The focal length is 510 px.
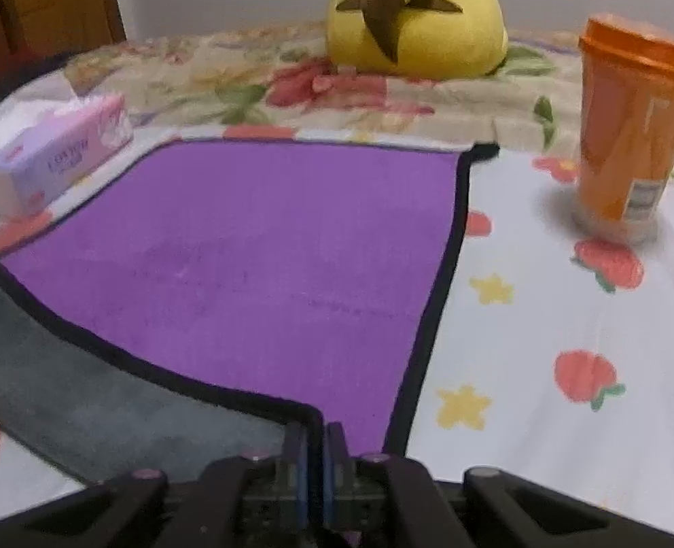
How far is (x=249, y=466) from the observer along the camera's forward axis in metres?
0.092

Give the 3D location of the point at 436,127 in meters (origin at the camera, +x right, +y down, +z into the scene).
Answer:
(0.099, -0.147, 0.481)

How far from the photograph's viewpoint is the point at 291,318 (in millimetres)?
251

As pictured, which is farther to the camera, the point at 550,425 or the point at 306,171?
the point at 306,171

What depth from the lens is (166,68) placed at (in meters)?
0.780

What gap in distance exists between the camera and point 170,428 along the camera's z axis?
0.159 metres

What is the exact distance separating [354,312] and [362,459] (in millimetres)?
153

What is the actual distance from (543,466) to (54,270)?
31.4 centimetres

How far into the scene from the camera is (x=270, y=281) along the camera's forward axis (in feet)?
0.902

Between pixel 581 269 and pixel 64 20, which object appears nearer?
pixel 581 269

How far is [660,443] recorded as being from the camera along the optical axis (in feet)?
0.575

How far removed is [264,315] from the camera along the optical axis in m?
0.255

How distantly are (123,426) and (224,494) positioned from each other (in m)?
0.105

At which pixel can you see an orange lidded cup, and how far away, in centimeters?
(632, 129), 23.9 centimeters

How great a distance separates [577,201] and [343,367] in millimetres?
198

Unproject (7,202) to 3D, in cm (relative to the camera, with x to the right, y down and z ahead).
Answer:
(-28.7, -6.9, 37.0)

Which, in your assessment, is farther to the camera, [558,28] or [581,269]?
[558,28]

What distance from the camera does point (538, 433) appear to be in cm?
18.9
